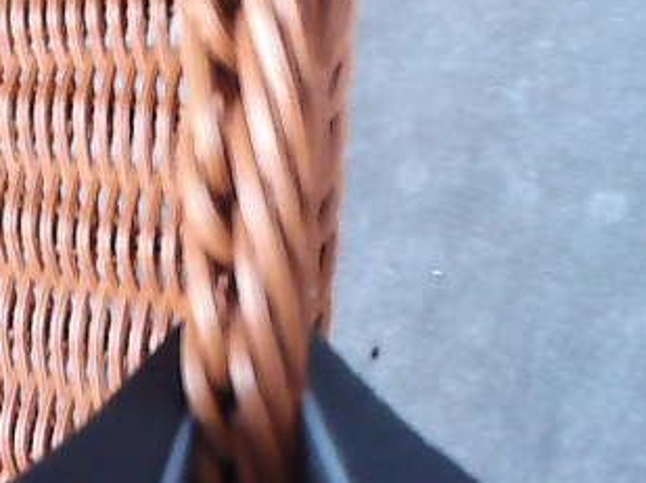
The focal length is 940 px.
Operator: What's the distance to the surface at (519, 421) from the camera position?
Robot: 29.2 centimetres
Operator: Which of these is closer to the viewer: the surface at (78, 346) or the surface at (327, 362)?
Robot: the surface at (327, 362)
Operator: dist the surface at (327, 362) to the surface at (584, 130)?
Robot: 21.4 centimetres
